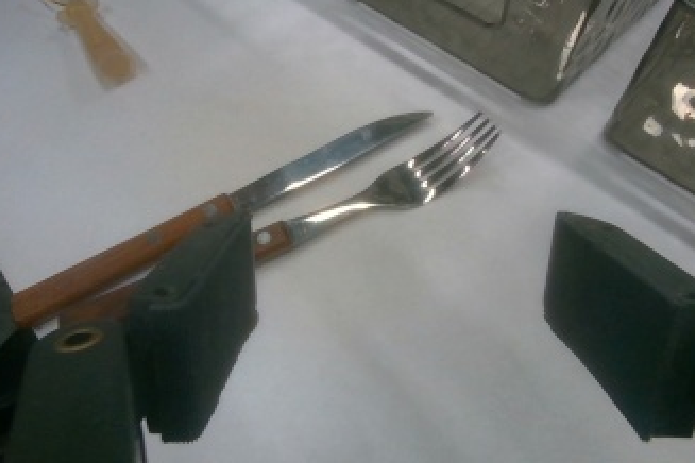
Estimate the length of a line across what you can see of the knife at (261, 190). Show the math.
Real size ~ 20.0 cm
Edge pixels: (12, 315), (417, 113)
Size in the image = sqrt((417 - 12)**2 + (315 - 113)**2) = 453 px
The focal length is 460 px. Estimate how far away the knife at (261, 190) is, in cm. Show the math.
Distance from the camera = focal length * real size / size in the image = 460 * 20.0 / 453 = 20.3 cm
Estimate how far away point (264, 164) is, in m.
0.230
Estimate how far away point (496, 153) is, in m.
0.224
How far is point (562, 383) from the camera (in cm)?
16.9
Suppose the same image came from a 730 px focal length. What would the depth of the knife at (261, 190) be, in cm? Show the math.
Distance from the camera = focal length * real size / size in the image = 730 * 20.0 / 453 = 32.2 cm
